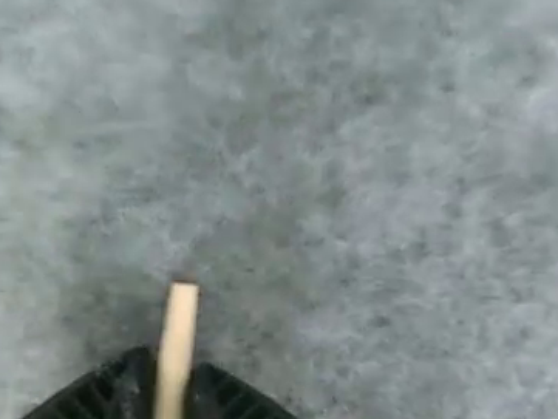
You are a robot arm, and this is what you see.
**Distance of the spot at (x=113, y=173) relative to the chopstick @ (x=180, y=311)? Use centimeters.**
2.5

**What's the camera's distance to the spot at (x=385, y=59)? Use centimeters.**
11.8

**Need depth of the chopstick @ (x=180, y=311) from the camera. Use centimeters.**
11.2

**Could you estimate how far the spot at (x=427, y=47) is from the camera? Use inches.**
4.7

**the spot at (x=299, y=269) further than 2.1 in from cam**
Yes.

